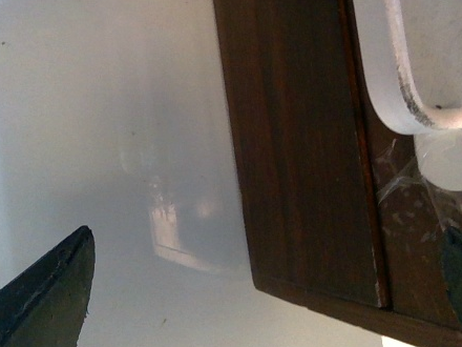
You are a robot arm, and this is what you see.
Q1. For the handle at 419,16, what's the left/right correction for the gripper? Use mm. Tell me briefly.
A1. Roughly 57 mm to the right.

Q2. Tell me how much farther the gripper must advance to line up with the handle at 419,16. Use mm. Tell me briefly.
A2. 70 mm in the pointing direction.

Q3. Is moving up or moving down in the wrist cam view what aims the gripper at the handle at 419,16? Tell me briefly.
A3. In the picture, up.

